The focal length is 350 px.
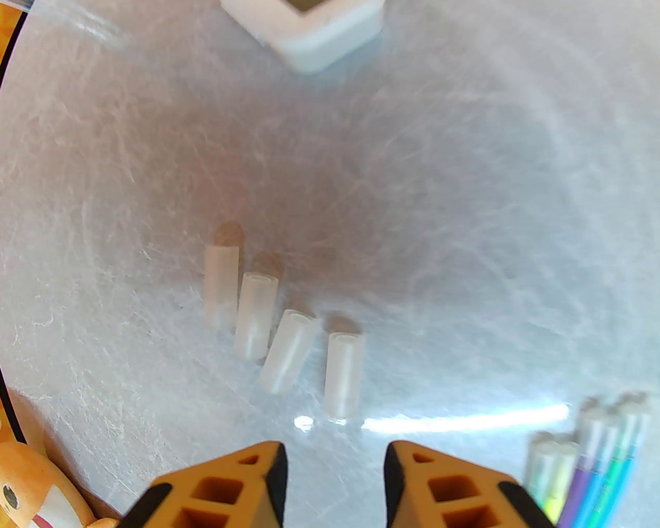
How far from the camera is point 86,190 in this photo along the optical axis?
16.5 cm

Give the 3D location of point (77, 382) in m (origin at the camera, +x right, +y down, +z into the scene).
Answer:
(-0.177, 0.080, 0.183)

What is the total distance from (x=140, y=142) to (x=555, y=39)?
0.748 ft

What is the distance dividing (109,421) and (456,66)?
0.950 feet

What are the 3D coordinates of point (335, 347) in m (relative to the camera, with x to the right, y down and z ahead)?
(0.003, 0.037, 0.153)

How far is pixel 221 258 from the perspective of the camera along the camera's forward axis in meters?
0.147

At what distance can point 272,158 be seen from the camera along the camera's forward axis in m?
0.148

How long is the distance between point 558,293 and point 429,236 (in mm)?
69

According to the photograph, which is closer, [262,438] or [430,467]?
[430,467]

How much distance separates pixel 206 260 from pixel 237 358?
50mm

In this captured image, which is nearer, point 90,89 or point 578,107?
point 578,107

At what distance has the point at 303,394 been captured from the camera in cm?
15.8

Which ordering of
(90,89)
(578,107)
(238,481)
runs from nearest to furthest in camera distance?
(238,481) → (578,107) → (90,89)

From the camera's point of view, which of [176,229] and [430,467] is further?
[176,229]

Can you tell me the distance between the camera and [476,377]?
0.145 m

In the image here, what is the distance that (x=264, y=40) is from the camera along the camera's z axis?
0.124m

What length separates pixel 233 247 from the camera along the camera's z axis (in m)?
0.149

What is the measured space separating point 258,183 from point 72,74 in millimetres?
181

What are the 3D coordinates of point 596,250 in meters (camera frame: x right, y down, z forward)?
(0.129, -0.008, 0.130)

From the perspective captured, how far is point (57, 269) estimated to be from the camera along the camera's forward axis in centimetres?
17.5

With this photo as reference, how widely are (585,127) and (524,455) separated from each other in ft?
0.572

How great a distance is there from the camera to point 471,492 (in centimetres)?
5.9

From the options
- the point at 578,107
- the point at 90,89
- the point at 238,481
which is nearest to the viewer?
the point at 238,481
